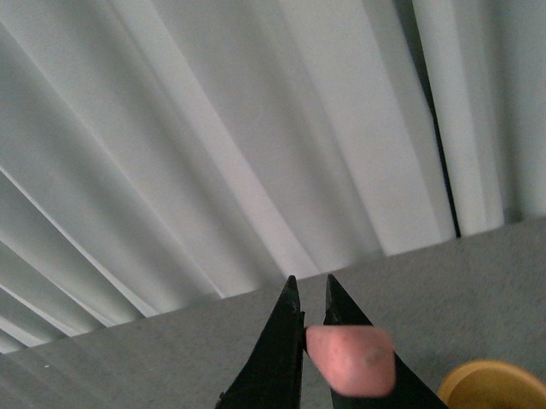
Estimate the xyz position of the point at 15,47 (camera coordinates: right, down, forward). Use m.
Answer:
(-0.319, -0.200, 0.417)

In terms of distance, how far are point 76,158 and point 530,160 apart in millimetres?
681

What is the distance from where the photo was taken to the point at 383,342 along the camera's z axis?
0.066 m

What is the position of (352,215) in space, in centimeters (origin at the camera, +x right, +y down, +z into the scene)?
(13.4, 1.1, 57.8)

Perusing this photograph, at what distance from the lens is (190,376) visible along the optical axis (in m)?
0.584

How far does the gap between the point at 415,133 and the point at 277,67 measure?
0.669ft

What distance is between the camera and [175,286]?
0.731 metres

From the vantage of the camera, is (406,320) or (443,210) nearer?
(406,320)

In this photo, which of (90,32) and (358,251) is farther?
(358,251)

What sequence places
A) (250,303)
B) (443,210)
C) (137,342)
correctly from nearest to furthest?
(443,210), (250,303), (137,342)

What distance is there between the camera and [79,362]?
29.95 inches

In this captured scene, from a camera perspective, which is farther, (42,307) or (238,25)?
(42,307)

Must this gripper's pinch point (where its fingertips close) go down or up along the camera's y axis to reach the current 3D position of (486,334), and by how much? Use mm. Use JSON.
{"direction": "down", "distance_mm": 135}

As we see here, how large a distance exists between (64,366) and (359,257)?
27.95 inches

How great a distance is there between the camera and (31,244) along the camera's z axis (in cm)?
62.6

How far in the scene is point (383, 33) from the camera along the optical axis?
15.33 inches

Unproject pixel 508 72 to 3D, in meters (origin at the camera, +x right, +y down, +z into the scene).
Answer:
(0.298, -0.174, 0.426)

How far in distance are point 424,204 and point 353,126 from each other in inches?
6.72

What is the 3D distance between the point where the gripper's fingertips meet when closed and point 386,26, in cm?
38.8

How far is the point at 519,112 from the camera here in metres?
0.449

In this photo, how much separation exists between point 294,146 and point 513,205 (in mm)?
364

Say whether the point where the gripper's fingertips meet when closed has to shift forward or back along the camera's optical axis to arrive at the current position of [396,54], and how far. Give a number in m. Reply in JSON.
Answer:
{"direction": "forward", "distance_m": 0.304}

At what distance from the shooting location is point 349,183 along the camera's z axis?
53.9cm

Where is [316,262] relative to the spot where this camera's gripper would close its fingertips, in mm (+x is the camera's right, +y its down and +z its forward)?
(69, 74, 515)

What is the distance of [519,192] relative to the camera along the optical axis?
1.708ft

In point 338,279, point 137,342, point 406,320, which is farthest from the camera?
point 137,342

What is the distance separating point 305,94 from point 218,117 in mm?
123
